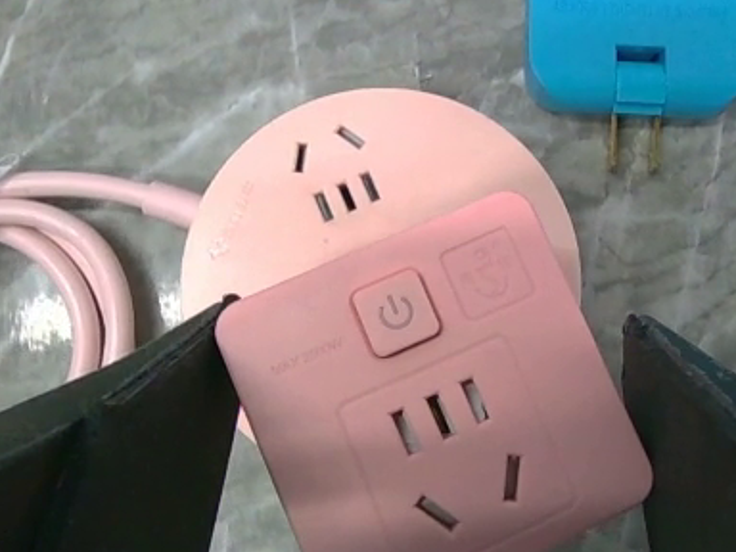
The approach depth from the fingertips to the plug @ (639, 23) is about 10.4 cm.
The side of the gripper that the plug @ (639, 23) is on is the right.
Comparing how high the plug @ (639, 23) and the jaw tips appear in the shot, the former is higher.
